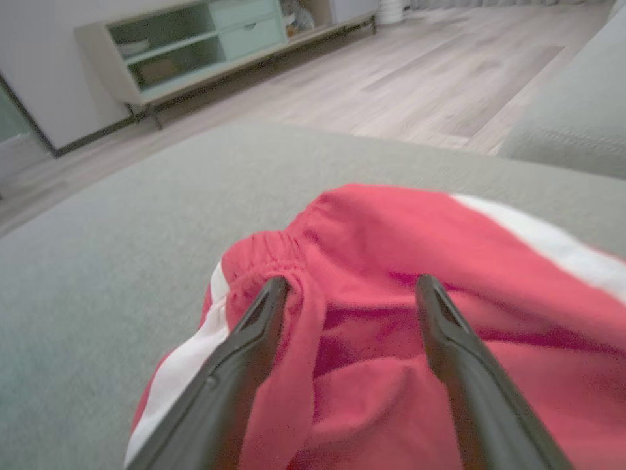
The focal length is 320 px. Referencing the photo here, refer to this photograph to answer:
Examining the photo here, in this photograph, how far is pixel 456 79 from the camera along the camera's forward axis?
1500 millimetres

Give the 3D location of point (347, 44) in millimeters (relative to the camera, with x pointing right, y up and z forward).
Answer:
(272, 1446, 2537)

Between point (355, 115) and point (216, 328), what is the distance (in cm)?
141.8

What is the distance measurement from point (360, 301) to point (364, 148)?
0.816 ft

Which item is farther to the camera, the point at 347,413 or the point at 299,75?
the point at 299,75

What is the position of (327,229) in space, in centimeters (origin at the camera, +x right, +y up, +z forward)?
(0.7, 0.2, 14.9)

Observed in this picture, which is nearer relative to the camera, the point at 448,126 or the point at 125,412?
the point at 125,412

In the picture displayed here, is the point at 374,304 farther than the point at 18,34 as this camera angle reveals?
No

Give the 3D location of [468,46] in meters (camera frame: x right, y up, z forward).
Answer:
(0.931, 1.134, 1.906)

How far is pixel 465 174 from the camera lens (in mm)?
250

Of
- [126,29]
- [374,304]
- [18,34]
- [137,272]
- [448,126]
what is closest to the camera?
[374,304]

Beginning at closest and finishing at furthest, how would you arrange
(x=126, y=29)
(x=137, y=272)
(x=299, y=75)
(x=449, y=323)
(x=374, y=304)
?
(x=449, y=323)
(x=374, y=304)
(x=137, y=272)
(x=126, y=29)
(x=299, y=75)

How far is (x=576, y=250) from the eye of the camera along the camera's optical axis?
10.6cm

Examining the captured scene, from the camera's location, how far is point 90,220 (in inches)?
13.05

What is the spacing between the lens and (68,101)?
1788mm

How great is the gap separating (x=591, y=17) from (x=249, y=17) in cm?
217.9

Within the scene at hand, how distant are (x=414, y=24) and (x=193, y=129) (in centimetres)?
212.0

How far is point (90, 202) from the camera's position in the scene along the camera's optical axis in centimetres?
37.9

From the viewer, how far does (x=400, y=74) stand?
5.684 ft

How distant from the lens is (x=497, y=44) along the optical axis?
182.9 cm

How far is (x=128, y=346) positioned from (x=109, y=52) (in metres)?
1.884

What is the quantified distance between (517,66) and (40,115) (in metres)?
2.352

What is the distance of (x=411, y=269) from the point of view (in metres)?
0.118
